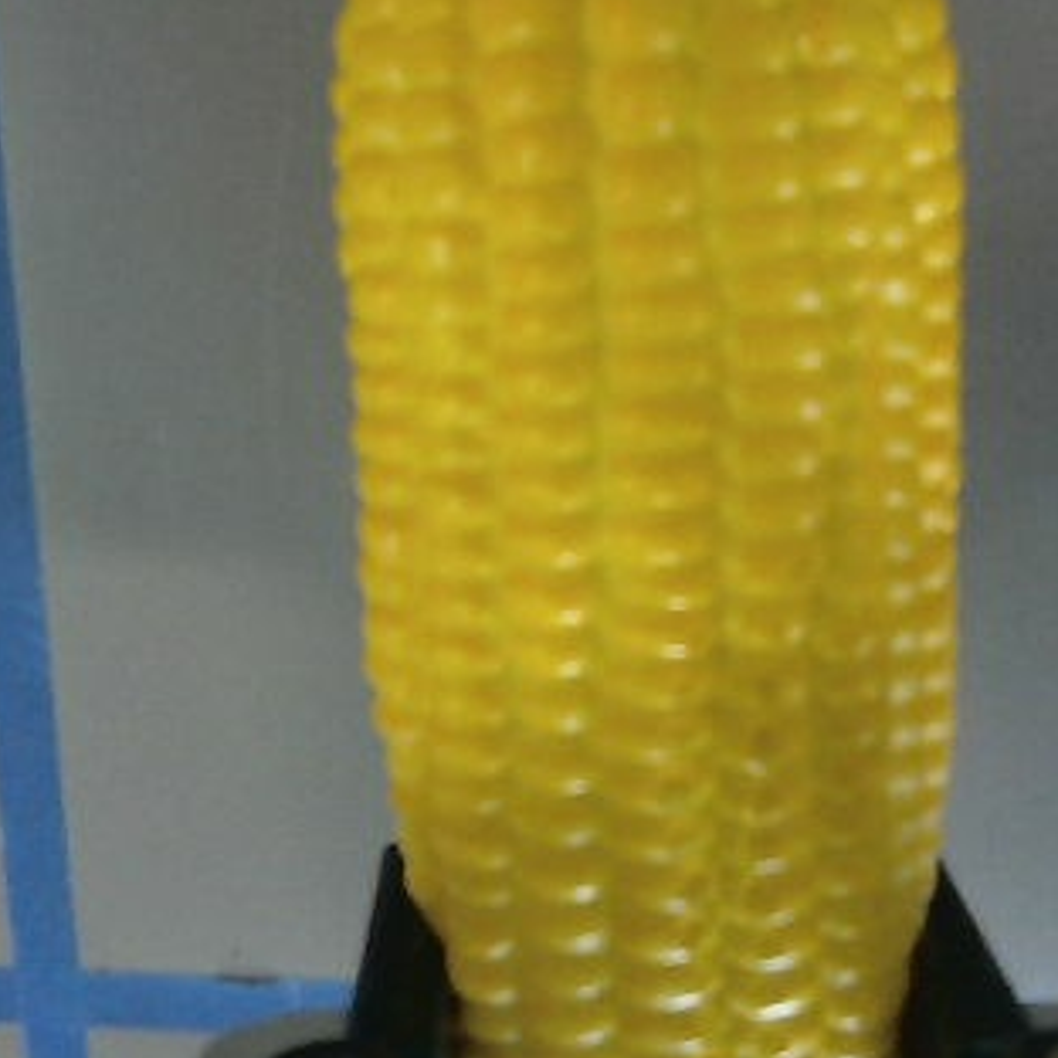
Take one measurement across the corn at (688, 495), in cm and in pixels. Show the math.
True size ~ 4.6 cm
Endpoints: (361, 495), (954, 495)
Size in the image = 954 - 361 = 593 px
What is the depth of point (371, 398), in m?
0.122
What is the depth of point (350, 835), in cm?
22.2
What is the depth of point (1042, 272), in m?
0.196
